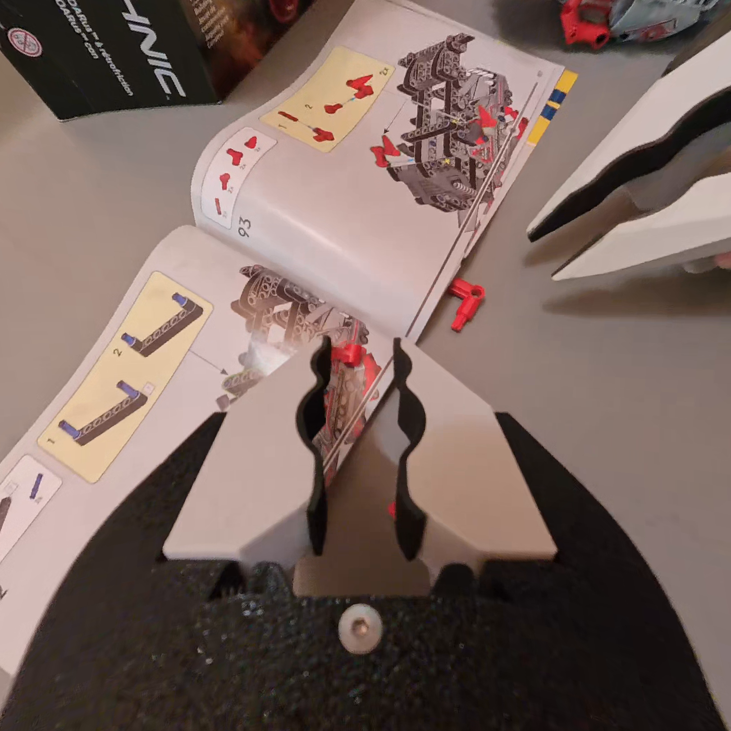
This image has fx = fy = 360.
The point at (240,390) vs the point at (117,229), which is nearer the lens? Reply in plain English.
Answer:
Comparing how far the point at (240,390) and the point at (117,229) are from the camera, the nearer is the point at (240,390).
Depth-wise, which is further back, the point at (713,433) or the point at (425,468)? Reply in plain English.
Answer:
Of the point at (713,433) and the point at (425,468), the one farther from the camera is the point at (713,433).
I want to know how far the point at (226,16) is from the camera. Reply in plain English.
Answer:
The point at (226,16) lies at roughly 186 mm from the camera.
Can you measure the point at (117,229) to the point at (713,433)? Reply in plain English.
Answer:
Between the point at (117,229) and the point at (713,433), the distance is 302 mm.
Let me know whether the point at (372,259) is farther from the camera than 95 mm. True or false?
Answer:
true
